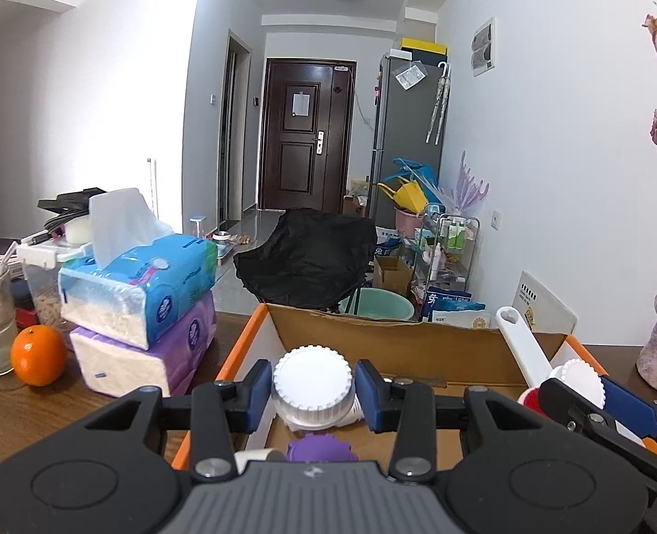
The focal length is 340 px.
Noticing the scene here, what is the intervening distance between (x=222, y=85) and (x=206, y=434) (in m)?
3.430

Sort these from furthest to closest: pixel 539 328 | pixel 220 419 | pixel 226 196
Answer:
pixel 226 196 → pixel 539 328 → pixel 220 419

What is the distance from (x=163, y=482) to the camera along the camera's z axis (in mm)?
48

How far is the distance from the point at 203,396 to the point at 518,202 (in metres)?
1.612

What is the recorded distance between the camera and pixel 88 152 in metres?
2.251

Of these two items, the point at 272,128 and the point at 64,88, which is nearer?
the point at 64,88

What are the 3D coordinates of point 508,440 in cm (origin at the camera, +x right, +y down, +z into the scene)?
(4.1, 3.8, 6.2)

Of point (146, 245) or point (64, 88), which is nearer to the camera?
point (146, 245)

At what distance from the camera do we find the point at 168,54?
2003 mm

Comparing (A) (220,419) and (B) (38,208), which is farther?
(B) (38,208)

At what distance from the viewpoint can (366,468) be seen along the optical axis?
0.057m

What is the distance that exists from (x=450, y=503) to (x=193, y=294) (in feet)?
0.951

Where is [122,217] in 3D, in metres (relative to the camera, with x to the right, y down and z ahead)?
(-0.175, -0.045, 0.252)

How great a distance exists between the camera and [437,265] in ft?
6.136

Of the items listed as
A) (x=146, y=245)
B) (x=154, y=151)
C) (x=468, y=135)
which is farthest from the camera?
(x=154, y=151)

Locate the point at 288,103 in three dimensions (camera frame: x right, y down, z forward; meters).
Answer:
(-0.514, -2.177, 4.151)

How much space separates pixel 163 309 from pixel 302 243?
136.7 cm

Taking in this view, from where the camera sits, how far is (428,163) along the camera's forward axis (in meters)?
2.697

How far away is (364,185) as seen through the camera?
4200mm

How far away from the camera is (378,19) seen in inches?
135.56

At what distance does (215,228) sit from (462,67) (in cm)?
263.0

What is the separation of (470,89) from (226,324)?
2292 millimetres

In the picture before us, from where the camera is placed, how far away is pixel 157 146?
225.2 centimetres
